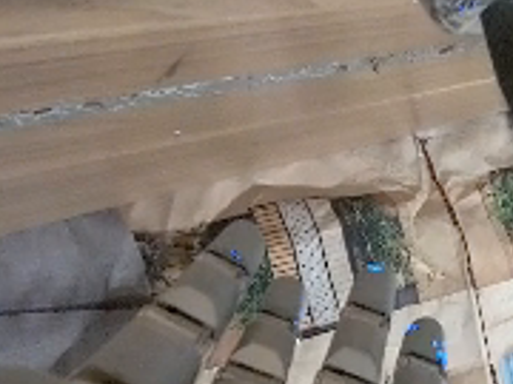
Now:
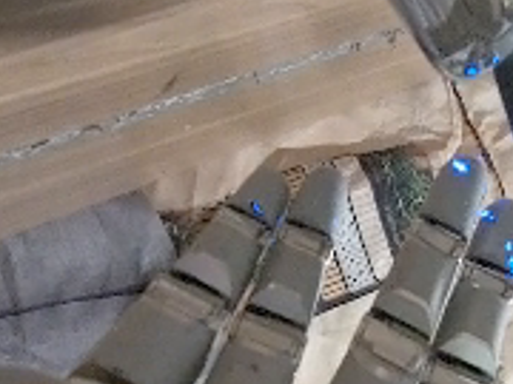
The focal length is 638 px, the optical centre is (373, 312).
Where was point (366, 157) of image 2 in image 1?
[338, 201]
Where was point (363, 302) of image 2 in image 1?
[327, 336]
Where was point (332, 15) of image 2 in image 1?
[328, 21]
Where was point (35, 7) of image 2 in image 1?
out of view
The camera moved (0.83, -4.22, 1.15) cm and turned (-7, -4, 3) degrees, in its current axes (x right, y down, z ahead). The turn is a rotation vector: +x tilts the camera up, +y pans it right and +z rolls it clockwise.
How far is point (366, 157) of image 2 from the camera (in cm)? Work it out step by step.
Match in image 1: (338, 201)
Lens distortion: small, but non-square pixels can throw off triangulation
Estimated depth: about 61.7 cm
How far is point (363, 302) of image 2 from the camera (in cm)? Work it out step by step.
Match in image 1: (327, 336)
Lens distortion: small
Corrected for the turn = (327, 336) rotated by (7, 4, -3) degrees = (371, 259)
Disparity in y = 259 - 302 = -43 px
Pixels from centre = 259 - 312 = -53 px
Depth = (focal length * move down - pixels from centre * move ahead) / disparity = (638 * (-4.22) - (-53) * 1.15) / (-43) = (-2692.36 - (-60.95)) / (-43) = -2631.41 / (-43) = 61.2 cm
